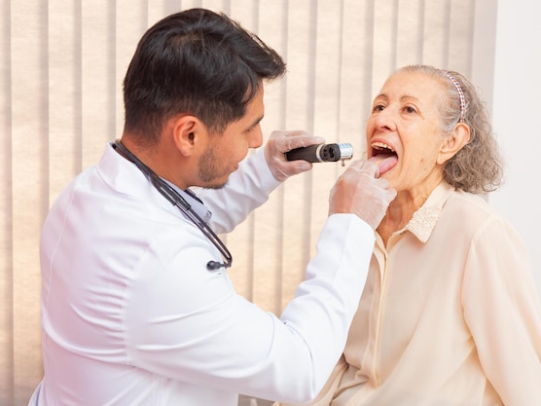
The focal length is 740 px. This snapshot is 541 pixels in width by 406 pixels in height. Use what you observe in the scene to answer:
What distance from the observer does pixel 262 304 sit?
2.63 m

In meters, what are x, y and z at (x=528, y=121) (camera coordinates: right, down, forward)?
(0.92, -0.29, 2.65)

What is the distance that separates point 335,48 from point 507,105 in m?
0.64

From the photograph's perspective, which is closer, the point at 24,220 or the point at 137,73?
the point at 137,73

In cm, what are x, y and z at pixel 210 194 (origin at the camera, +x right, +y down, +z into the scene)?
(-15, -2, 181)

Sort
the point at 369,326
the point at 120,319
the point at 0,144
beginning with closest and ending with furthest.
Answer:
the point at 120,319, the point at 369,326, the point at 0,144

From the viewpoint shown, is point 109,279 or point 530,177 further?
point 530,177

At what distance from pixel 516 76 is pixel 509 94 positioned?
0.07 meters

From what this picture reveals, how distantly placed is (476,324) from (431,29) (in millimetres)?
1479

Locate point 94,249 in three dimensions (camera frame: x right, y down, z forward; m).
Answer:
(-0.27, 0.07, 1.15)

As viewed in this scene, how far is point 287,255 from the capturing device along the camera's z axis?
2.64 metres

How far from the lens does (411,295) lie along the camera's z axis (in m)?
1.65

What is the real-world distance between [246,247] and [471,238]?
1.16 metres

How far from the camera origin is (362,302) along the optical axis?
1744mm

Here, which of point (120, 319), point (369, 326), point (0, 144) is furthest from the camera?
point (0, 144)

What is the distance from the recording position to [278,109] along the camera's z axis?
102 inches

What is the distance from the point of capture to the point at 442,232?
1640 millimetres

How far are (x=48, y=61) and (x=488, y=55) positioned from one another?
1.52 metres

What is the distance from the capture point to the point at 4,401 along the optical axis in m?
2.47

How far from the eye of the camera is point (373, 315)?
1.69 m

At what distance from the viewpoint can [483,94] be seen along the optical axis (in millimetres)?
2692

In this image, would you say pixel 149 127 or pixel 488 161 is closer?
pixel 149 127

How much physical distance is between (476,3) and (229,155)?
1.74 metres
